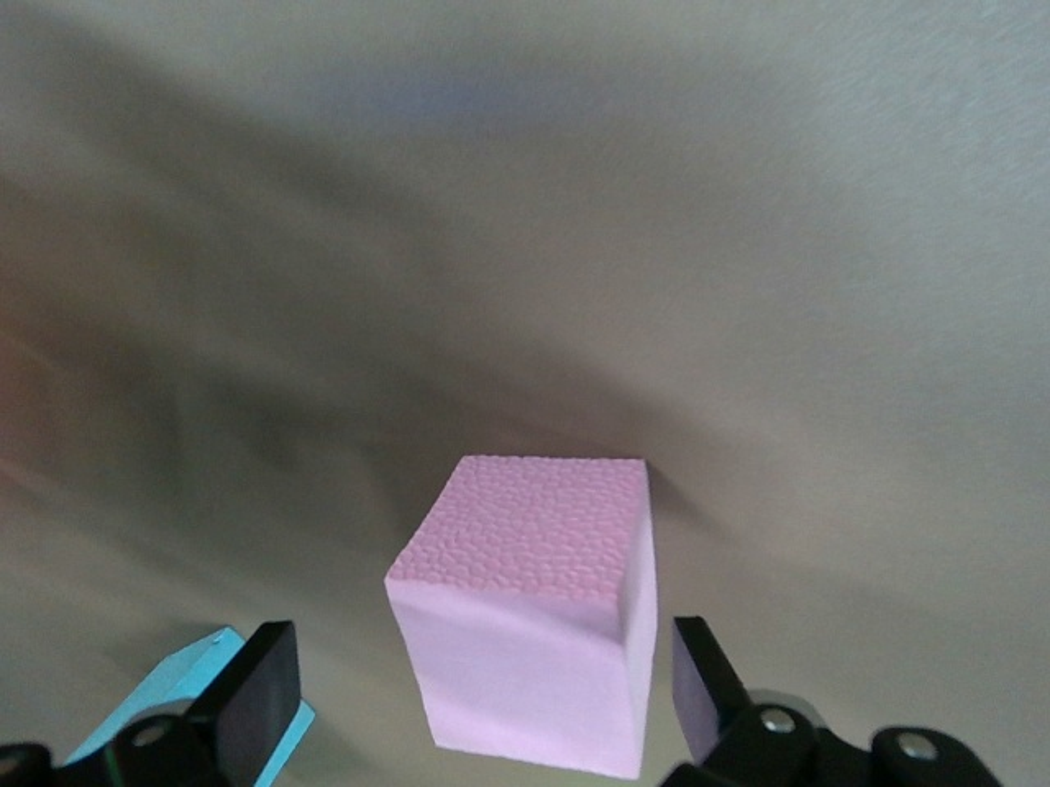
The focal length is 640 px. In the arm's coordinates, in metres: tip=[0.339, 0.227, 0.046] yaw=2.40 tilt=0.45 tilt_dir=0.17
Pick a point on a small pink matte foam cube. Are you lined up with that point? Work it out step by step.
Small pink matte foam cube: pixel (534, 617)
Where the gripper would land: (487, 627)
Error right in the image ≈ 0.016 m
Error up in the image ≈ 0.017 m
Image right, in the arm's axes = (cos(yaw), sin(yaw)) = (cos(2.40), sin(2.40)) = (-0.737, 0.675)
Image up, in the arm's axes = (-sin(yaw), cos(yaw)) = (-0.675, -0.737)
Move = error right × image right + error up × image up = 0.016 × (-0.737, 0.675) + 0.017 × (-0.675, -0.737) = (-0.023, -0.002) m
Target = tip + move = (0.339, 0.227) + (-0.023, -0.002) = (0.316, 0.225) m
Length of the move = √((-0.023)² + (-0.002)²) = 0.023 m
Lined up (within 0.02 m)? 0.023 ≥ 0.02, so no
